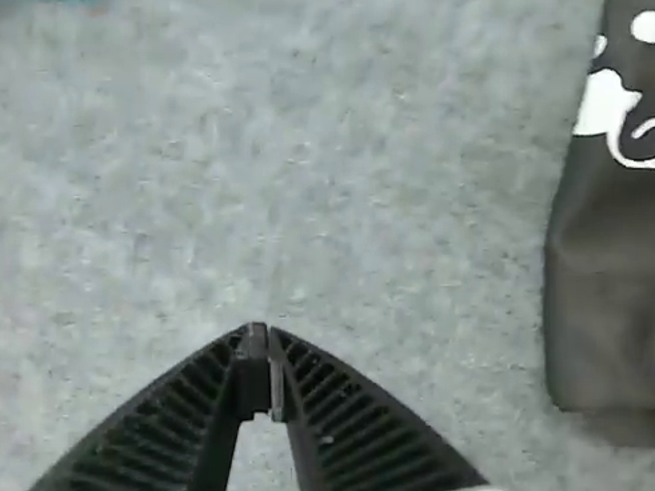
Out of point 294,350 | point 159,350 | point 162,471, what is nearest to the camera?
point 162,471

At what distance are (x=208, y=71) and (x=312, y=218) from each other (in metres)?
0.065

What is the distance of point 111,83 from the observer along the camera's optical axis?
213 mm

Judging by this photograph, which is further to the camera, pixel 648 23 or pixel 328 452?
pixel 648 23

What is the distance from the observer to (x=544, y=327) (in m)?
0.243

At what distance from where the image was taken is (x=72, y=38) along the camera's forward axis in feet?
0.686

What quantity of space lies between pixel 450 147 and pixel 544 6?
5.7 cm

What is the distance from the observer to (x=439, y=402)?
0.248 m

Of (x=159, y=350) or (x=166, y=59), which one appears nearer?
(x=166, y=59)

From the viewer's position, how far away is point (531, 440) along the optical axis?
254mm

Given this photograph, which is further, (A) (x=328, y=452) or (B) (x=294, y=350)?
(B) (x=294, y=350)

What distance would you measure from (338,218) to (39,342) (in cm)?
12.6

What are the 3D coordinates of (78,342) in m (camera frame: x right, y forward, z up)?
(-0.097, 0.235, -0.038)

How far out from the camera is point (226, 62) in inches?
8.39

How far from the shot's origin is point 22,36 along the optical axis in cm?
20.8

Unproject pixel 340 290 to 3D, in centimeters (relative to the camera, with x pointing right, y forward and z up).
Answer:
(0.5, 23.5, -1.7)

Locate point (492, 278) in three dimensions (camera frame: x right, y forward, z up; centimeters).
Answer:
(6.3, 23.7, -1.2)

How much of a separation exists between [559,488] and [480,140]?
0.149m

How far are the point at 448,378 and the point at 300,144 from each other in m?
0.109

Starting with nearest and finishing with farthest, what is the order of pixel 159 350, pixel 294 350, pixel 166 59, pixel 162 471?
pixel 162 471
pixel 294 350
pixel 166 59
pixel 159 350

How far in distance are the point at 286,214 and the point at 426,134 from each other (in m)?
0.059

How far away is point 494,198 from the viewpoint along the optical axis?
0.752 feet

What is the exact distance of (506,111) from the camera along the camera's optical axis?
0.222 metres
